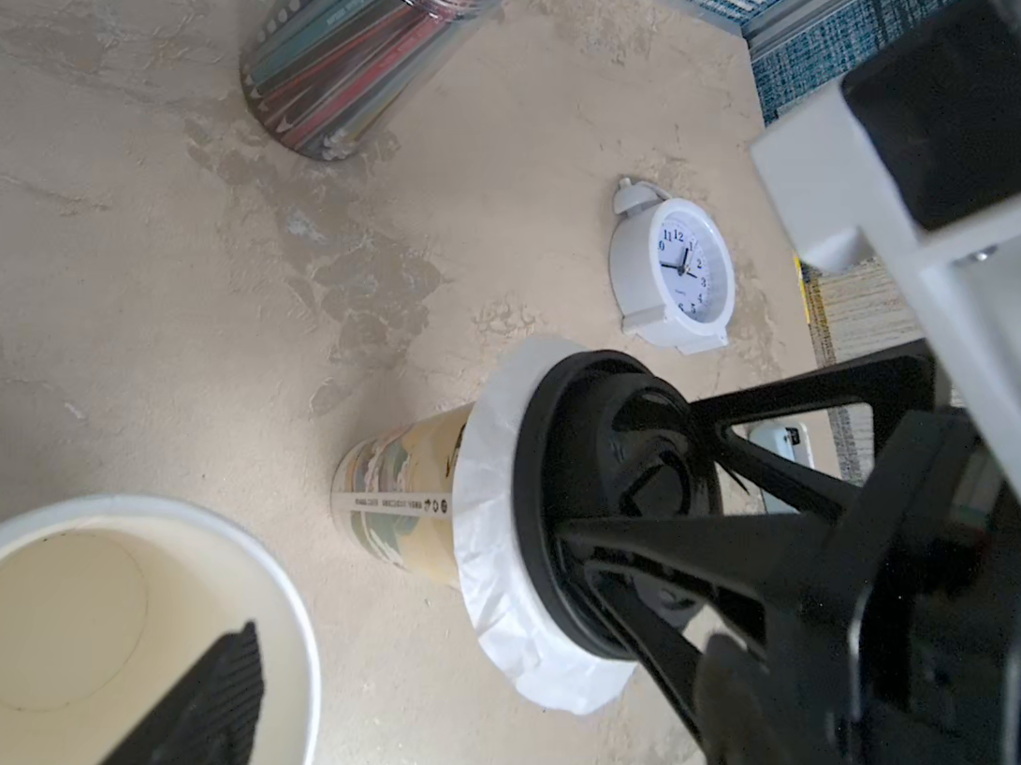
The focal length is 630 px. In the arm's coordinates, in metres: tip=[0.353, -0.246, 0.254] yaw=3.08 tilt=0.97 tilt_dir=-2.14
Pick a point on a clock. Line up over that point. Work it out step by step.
Clock: at (670, 254)
Where the gripper would land: (316, 629)
Error right in the picture ~ 0.323 m
Error up in the picture ~ 0.223 m
Picture right, in the arm's axes = (cos(yaw), sin(yaw)) = (cos(3.08), sin(3.08)) = (-0.998, 0.062)
Picture up, in the arm's axes = (-sin(yaw), cos(yaw)) = (-0.062, -0.998)
Move = error right * picture right + error up * picture up = 0.323 * (-0.998, 0.062) + 0.223 * (-0.062, -0.998) = (-0.336, -0.203) m
Target = tip + move = (0.353, -0.246) + (-0.336, -0.203) = (0.017, -0.449) m
Distance to move = sqrt((-0.336)**2 + (-0.203)**2) = 0.393 m
Lined up before moving (within 0.02 m)? 0.393 >= 0.02, so no
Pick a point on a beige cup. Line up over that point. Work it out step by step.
Beige cup: at (395, 473)
Where the gripper would land: (316, 629)
Error right in the picture ~ 0.068 m
Error up in the picture ~ 0.046 m
Picture right, in the arm's axes = (cos(yaw), sin(yaw)) = (cos(3.08), sin(3.08)) = (-0.998, 0.062)
Picture up, in the arm's axes = (-sin(yaw), cos(yaw)) = (-0.062, -0.998)
Move = error right * picture right + error up * picture up = 0.068 * (-0.998, 0.062) + 0.046 * (-0.062, -0.998) = (-0.071, -0.042) m
Target = tip + move = (0.353, -0.246) + (-0.071, -0.042) = (0.282, -0.288) m
Distance to move = sqrt((-0.071)**2 + (-0.042)**2) = 0.082 m
Lined up before moving (within 0.02 m)? 0.082 >= 0.02, so no
